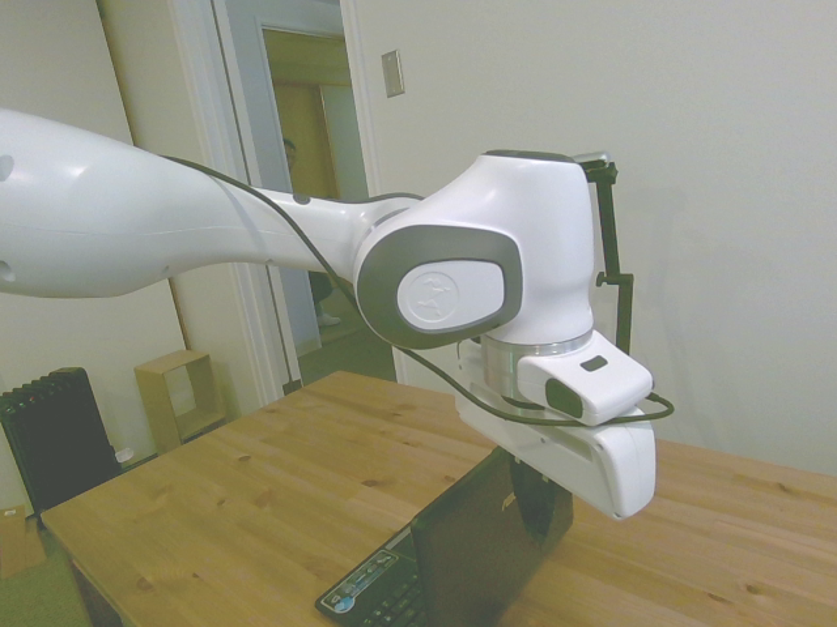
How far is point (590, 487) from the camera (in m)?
0.37
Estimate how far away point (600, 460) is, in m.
0.36
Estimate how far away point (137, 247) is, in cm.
31.2
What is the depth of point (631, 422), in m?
0.35
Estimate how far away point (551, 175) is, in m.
0.33
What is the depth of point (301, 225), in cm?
41.8
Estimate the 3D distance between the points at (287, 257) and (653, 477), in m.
0.32
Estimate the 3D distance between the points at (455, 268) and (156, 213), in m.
0.19
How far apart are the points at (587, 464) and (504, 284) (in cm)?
15.0
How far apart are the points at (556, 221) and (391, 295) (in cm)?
11.9
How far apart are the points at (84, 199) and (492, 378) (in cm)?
29.1
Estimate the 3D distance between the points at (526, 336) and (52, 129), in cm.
31.7
